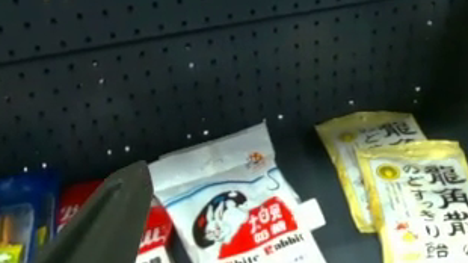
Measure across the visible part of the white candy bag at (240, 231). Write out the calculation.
Actual size ≈ 12.3 cm
Opposite edges: (190, 256), (300, 202)
Size in pixels = sqrt((300 - 190)^2 + (256 - 202)^2) = 123 px
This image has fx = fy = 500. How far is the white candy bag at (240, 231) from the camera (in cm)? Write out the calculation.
Depth = focal length * actual size / size in pixels = 500 * 12.3 / 123 = 50.0 cm
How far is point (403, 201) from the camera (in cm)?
53.7
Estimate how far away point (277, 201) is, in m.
0.51
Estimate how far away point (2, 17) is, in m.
0.45
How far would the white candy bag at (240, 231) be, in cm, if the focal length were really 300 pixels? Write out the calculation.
Depth = focal length * actual size / size in pixels = 300 * 12.3 / 123 = 30.0 cm
